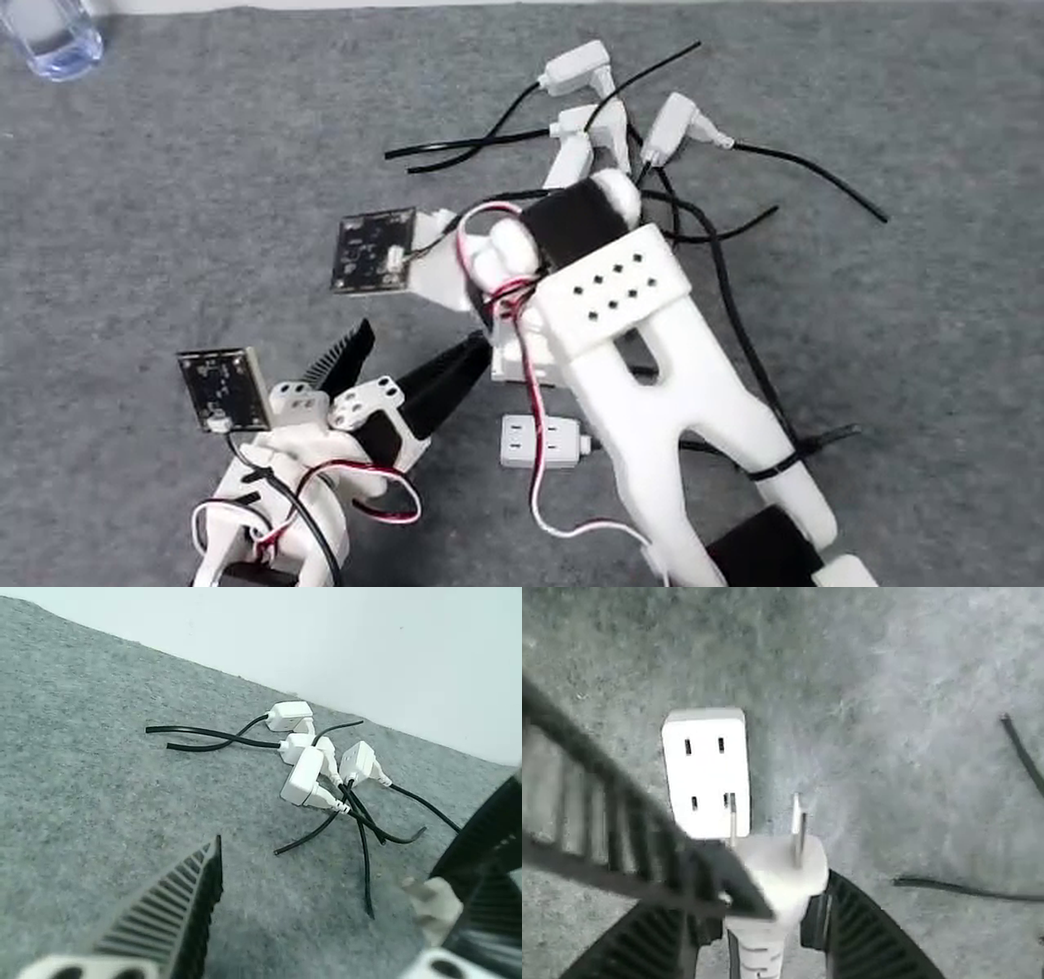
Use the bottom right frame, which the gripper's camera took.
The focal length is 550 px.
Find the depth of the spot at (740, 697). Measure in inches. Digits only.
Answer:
8.3
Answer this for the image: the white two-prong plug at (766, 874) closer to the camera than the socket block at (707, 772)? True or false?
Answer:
True.
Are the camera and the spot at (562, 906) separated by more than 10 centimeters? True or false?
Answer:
True.
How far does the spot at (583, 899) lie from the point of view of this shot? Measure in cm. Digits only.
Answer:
23.9
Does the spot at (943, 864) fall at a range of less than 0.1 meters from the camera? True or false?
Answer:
False.
